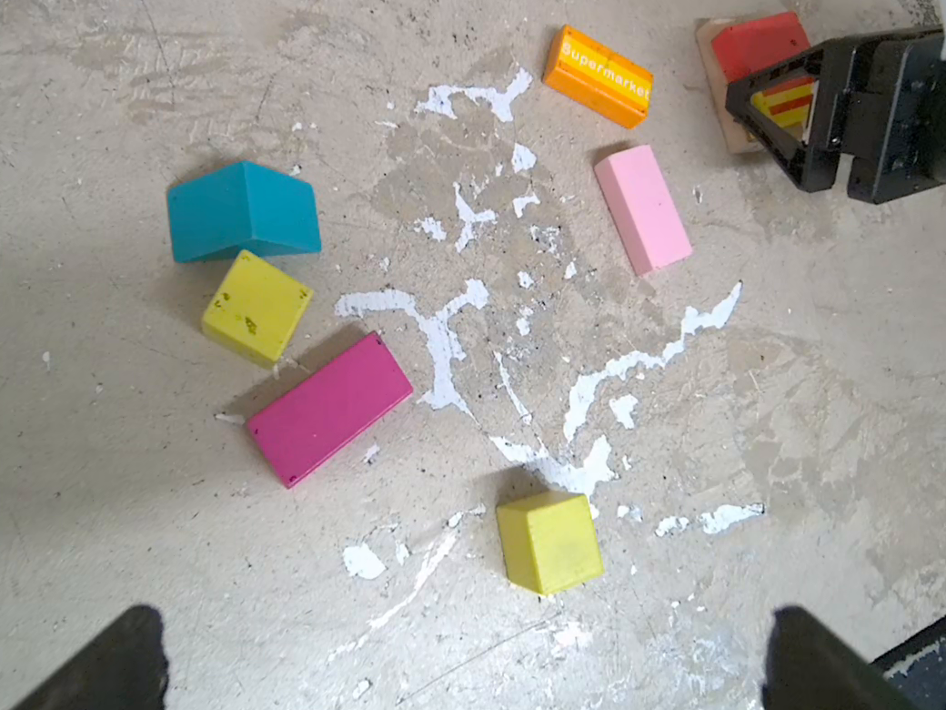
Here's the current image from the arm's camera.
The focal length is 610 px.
In which horizontal direction must the teal block at x=246, y=207 be translated to be centred in the frame? -> Right
Is the yellow-green cube at x=550, y=549 narrow enough to fit between fingers with a 1.6cm opening? True or false? -> False
Compared with the teal block at x=246, y=207, is the yellow-green cube at x=550, y=549 further right or left in the photo? -> Right
what move in the camera's directions, left/right, up/down and forward/back, gets the magenta block at x=356, y=390 to where the teal block at x=246, y=207 is? -> Left 3.8cm, then up 6.6cm, then back 1.5cm
